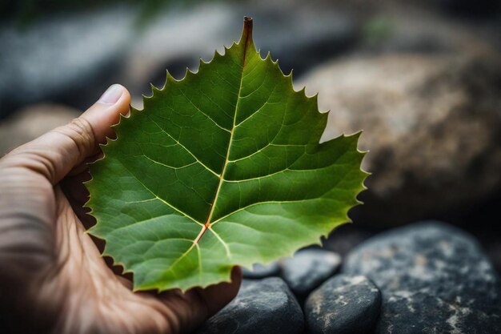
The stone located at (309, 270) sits 0.472 m from the camera.
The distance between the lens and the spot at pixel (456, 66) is 0.654 m.
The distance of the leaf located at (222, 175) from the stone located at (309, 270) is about 0.165 m.
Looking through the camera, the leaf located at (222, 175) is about 0.345 m away.
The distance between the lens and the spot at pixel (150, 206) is 0.338 m.
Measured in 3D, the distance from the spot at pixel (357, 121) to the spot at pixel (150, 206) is 0.327 m.
